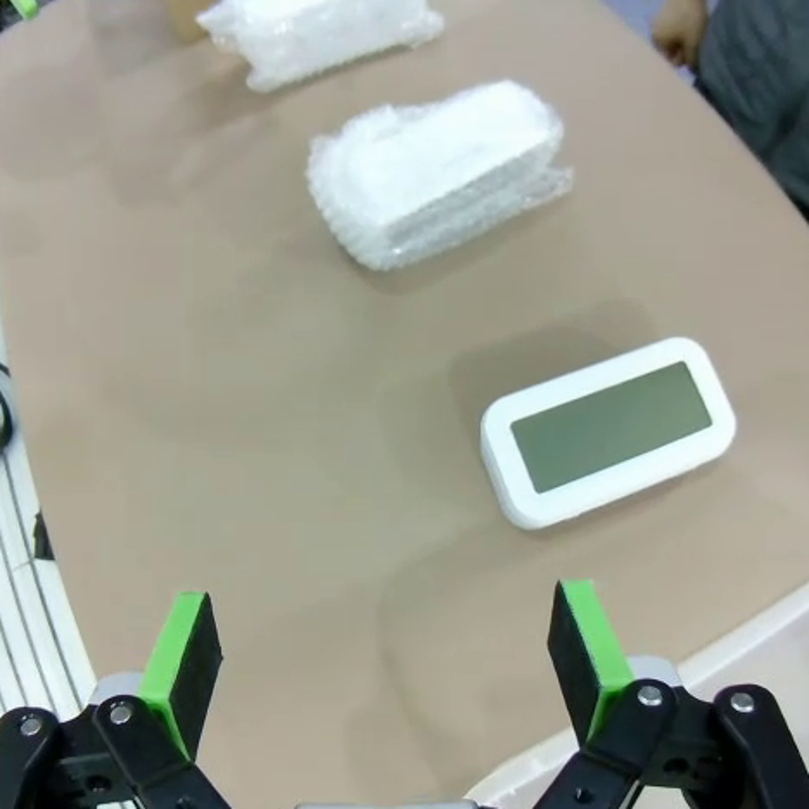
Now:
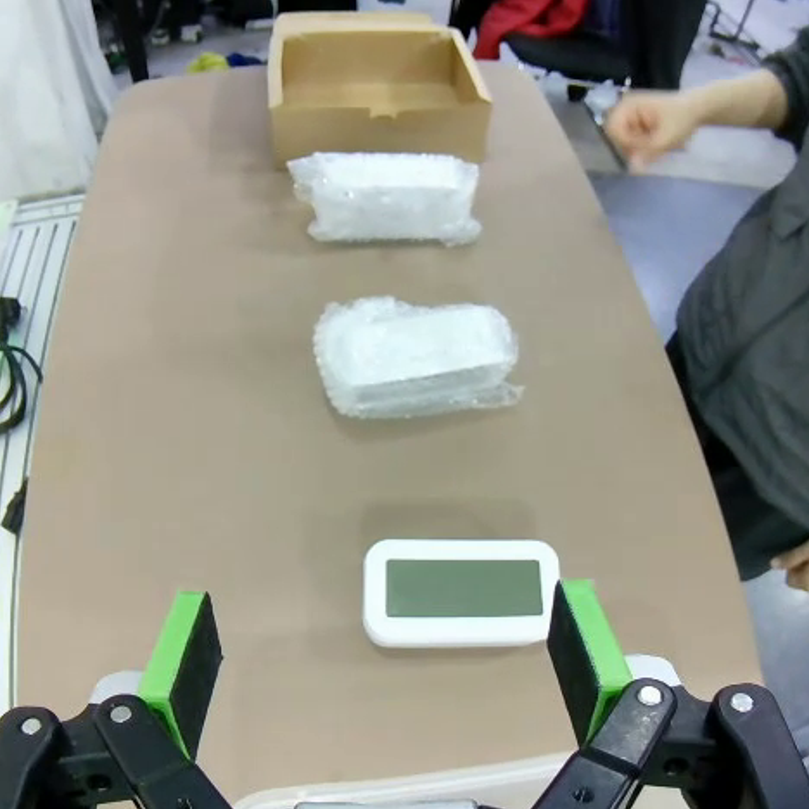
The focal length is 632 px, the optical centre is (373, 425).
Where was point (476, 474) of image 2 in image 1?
[560, 284]
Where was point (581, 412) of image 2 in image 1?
[644, 177]
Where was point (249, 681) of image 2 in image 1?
[394, 632]
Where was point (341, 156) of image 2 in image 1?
out of view
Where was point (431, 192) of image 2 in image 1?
out of view
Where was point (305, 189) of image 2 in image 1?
[227, 38]
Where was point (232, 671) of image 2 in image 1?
[368, 628]
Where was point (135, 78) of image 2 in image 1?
hidden
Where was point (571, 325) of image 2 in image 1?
[589, 89]
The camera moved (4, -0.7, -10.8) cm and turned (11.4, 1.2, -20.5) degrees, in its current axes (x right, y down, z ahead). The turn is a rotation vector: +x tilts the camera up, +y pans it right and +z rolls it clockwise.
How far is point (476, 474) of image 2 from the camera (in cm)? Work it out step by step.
Same point in image 1: (560, 284)
Lens distortion: too large to triangulate
Depth by eye ≈ 50.8 cm
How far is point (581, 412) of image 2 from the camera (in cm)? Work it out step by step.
Same point in image 1: (644, 177)
Lens distortion: too large to triangulate
Depth by eye ≈ 53.9 cm
